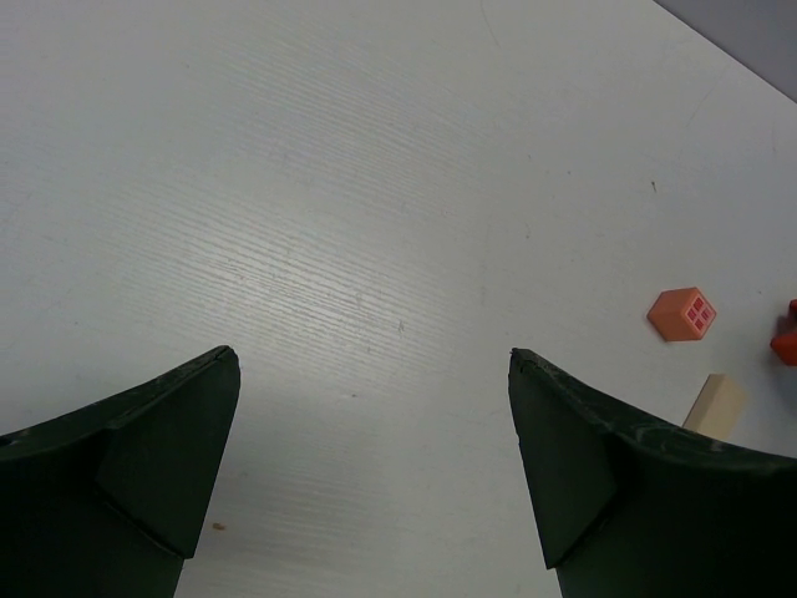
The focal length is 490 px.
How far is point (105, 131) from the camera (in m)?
0.26
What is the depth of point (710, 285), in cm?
41.8
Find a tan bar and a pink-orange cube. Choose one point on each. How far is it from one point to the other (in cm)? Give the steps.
Tan bar: pixel (716, 404), depth: about 38.8 cm
Pink-orange cube: pixel (684, 313), depth: about 36.3 cm
Difference in the image plane: about 8.5 cm
Depth difference = 38.8 - 36.3 = 2.5 cm
Straight-line distance = sqrt(difference in the image plane^2 + depth difference^2) = sqrt(8.5^2 + 2.5^2) = 8.9 cm
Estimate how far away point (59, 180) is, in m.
0.25
